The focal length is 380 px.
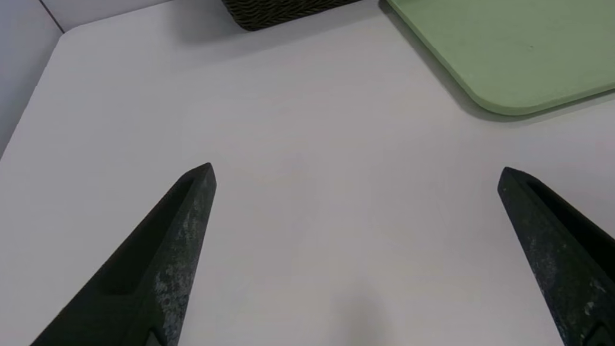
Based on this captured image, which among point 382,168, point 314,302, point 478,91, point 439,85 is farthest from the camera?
point 439,85

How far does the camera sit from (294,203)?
27.4 centimetres

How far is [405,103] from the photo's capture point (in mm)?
323

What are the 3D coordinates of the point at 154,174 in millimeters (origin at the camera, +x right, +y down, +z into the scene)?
(-128, 1, 328)

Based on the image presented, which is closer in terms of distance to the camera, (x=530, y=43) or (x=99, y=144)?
(x=530, y=43)

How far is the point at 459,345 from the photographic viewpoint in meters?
0.188

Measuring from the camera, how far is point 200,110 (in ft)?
1.242

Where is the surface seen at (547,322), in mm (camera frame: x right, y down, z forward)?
(124, 77, 186)

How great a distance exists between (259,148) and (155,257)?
0.243m

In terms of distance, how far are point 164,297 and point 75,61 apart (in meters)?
0.530

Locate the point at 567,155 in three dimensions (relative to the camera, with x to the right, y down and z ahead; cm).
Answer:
(17.9, -1.2, 25.3)

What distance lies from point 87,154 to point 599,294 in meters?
0.396

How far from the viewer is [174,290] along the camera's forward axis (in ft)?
0.290

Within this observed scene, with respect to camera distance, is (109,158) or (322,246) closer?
(322,246)

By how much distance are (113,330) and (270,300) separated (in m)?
0.169

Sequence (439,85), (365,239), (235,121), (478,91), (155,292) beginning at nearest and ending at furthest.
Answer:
(155,292) → (365,239) → (478,91) → (439,85) → (235,121)

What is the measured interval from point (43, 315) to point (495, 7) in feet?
1.563

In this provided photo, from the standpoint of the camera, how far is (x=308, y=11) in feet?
1.518

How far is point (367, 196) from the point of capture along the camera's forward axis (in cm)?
26.5

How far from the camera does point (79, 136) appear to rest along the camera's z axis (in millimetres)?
390

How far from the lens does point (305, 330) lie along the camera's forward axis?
0.211 metres

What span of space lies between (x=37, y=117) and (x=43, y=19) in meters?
0.205

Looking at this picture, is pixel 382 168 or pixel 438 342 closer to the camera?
pixel 438 342
